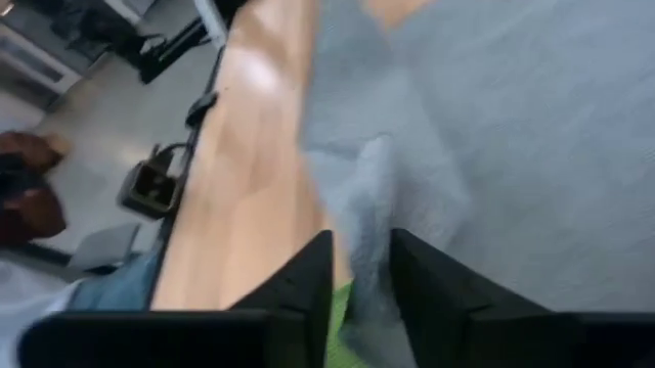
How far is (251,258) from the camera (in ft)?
0.808

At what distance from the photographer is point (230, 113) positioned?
0.394 meters

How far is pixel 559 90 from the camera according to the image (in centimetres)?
17.1

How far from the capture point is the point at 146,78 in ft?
2.324

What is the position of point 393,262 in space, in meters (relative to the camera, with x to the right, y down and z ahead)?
(0.019, 0.023, 0.100)

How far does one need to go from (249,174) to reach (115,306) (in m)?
0.196

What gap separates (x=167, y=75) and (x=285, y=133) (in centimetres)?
51.1

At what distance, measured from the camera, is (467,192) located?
171 millimetres

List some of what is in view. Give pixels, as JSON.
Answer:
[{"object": "grey cloth", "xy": [365, 237]}]

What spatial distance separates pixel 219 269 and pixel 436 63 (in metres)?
0.225

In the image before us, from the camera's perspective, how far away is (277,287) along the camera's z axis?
66 mm

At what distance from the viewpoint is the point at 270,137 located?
0.314 meters

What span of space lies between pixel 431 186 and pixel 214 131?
0.990ft

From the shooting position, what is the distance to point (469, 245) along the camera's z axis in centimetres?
15.7

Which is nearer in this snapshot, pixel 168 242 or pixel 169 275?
pixel 169 275

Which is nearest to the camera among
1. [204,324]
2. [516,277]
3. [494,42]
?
[204,324]

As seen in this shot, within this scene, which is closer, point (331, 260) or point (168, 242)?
point (331, 260)

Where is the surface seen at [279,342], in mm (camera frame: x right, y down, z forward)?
(-6, 18, 38)
